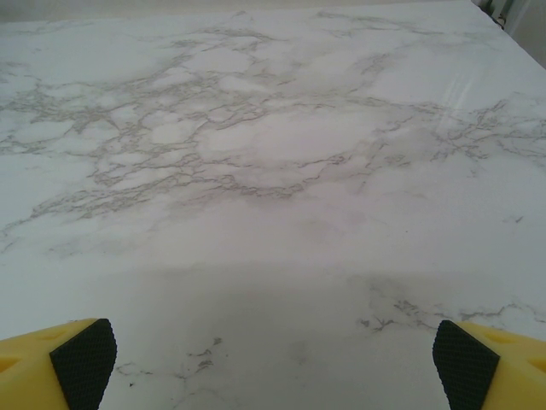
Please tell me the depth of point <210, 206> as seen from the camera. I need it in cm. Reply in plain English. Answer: Point <210, 206> is at a depth of 19.4 centimetres.
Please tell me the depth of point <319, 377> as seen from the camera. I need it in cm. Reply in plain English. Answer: Point <319, 377> is at a depth of 13.8 centimetres.
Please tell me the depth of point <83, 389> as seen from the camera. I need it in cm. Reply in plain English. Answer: Point <83, 389> is at a depth of 8.1 centimetres.
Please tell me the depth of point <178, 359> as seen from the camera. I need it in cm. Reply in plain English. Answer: Point <178, 359> is at a depth of 14.3 centimetres.
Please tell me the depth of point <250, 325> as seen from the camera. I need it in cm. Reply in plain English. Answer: Point <250, 325> is at a depth of 15.2 centimetres.
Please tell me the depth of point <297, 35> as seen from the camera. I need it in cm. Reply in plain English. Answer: Point <297, 35> is at a depth of 32.1 centimetres.
